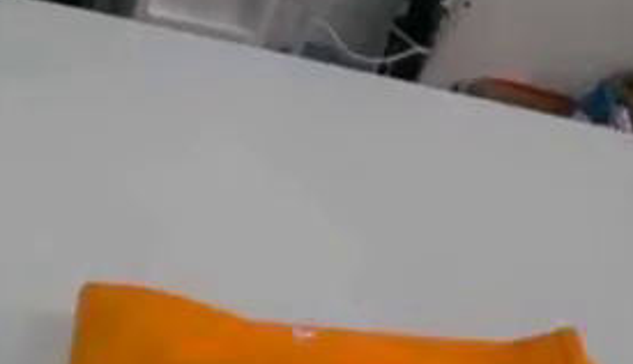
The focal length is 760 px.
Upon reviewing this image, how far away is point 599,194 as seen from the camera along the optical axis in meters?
0.647

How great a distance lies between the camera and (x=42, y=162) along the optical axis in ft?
1.301

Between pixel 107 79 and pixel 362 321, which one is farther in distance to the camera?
pixel 107 79

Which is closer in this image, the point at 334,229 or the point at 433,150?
the point at 334,229

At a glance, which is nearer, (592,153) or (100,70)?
(100,70)

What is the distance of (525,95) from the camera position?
235.3 cm

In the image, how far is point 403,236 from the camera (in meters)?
0.474

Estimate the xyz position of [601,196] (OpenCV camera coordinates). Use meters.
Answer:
(0.226, 0.014, 0.644)

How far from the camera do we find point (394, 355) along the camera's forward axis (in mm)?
364

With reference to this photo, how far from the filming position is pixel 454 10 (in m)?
1.789

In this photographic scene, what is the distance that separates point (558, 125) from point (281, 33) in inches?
50.05

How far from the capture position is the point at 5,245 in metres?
0.333

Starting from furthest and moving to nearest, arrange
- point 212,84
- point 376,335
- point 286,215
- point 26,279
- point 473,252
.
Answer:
point 212,84, point 473,252, point 286,215, point 376,335, point 26,279

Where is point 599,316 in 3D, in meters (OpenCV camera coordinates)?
(0.171, 0.083, 0.483)

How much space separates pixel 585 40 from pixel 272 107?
199.4cm

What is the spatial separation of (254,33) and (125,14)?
271 millimetres

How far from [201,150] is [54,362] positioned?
20.4cm

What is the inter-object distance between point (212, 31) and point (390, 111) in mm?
1030

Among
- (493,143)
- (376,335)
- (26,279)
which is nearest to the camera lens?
(26,279)

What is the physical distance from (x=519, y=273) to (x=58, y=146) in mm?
290

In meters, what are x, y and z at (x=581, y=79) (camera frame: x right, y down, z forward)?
(0.782, -0.299, 2.432)

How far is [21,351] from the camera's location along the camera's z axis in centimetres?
28.6

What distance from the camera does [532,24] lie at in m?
2.262
